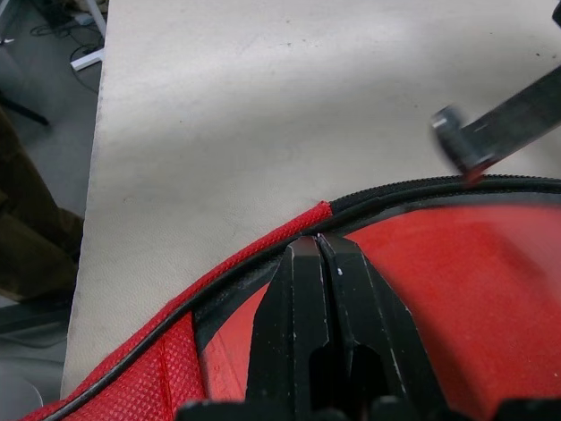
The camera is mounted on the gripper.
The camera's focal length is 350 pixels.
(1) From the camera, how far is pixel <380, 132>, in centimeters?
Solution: 15.1 centimeters.
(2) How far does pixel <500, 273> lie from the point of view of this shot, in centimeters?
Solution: 10.2 centimeters.
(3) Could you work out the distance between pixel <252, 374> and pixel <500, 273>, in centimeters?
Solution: 8.1 centimeters.
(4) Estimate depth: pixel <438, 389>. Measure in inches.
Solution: 2.2 inches.
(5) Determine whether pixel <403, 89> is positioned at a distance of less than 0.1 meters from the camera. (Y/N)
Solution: N.
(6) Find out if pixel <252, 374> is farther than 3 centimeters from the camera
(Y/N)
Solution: Y.
